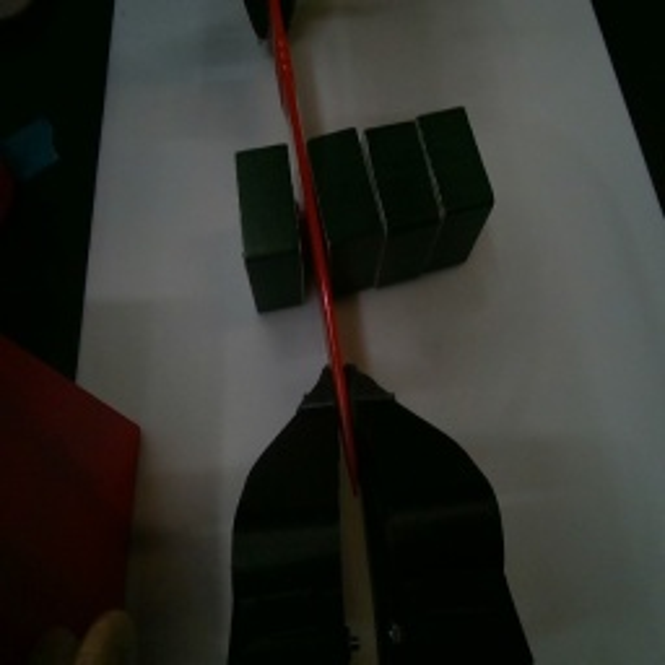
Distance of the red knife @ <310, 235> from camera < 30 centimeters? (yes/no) Yes.
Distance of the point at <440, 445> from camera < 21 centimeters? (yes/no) Yes.
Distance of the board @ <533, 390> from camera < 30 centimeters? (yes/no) Yes.
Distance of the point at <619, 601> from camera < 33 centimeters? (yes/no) Yes.
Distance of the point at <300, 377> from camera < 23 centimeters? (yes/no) Yes.
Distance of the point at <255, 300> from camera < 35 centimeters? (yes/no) Yes.
